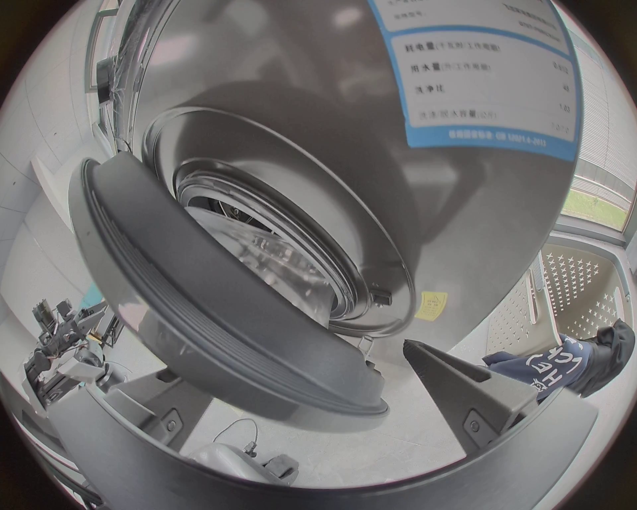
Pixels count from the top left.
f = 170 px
nearer the camera? the spot at pixel (428, 313) or the spot at pixel (428, 272)
Answer: The spot at pixel (428, 272).
nearer the camera? the spot at pixel (182, 195) or the spot at pixel (221, 113)
Answer: The spot at pixel (221, 113).
nearer the camera? the spot at pixel (438, 325) or the spot at pixel (301, 203)
Answer: The spot at pixel (301, 203).
